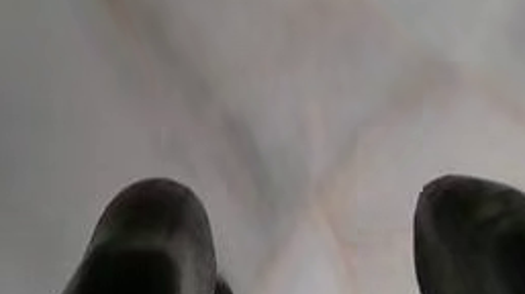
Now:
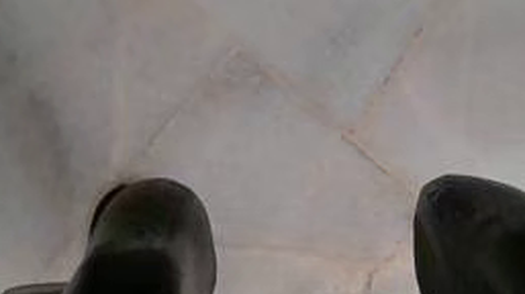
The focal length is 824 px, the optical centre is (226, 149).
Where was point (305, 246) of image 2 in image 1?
hidden
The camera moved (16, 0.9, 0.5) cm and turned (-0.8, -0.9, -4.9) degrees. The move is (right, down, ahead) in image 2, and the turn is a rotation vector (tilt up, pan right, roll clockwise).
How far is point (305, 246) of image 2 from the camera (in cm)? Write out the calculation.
Same point in image 1: hidden, so can't triangulate
Estimated depth ≈ 63.1 cm
